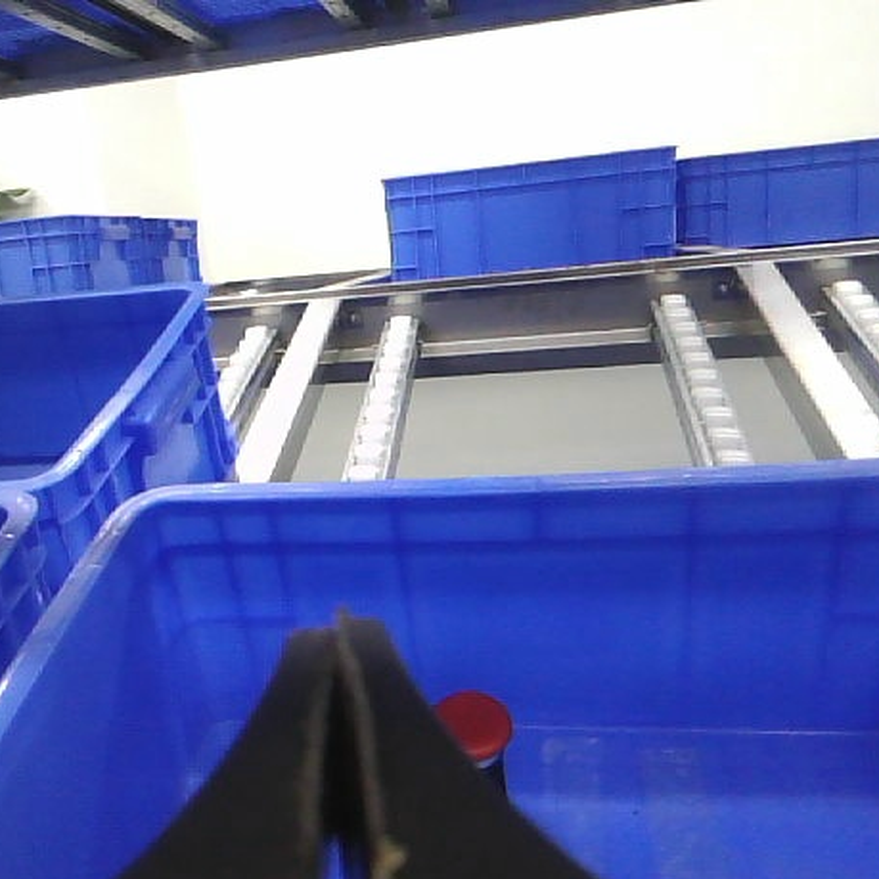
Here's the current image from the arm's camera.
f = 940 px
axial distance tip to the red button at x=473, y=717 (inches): 10.7
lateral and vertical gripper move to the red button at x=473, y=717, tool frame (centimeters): 6.8 right, then 20.7 down
